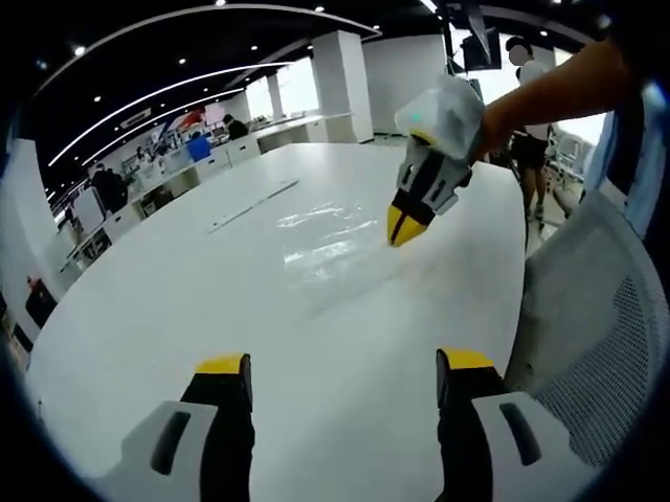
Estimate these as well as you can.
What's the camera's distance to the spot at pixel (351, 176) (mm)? 583 mm
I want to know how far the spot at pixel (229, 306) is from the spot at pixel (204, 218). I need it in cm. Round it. 38 cm
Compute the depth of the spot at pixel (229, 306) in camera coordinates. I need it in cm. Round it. 27 cm
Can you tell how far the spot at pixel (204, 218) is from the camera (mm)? 528 mm
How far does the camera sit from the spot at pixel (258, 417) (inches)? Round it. 6 in
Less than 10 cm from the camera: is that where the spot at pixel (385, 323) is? No
